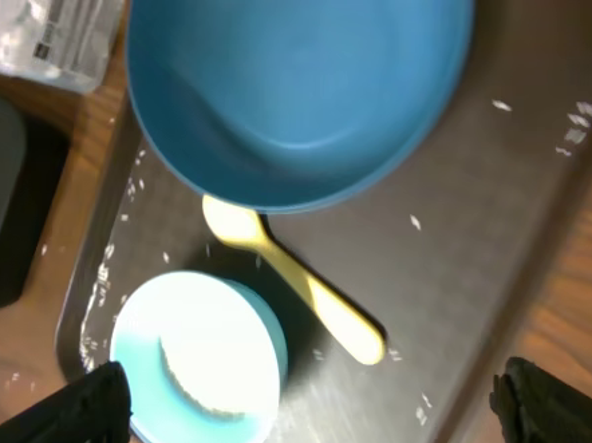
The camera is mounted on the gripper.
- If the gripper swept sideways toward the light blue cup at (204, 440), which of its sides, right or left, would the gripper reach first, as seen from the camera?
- Right
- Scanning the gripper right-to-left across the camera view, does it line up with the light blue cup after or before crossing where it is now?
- After
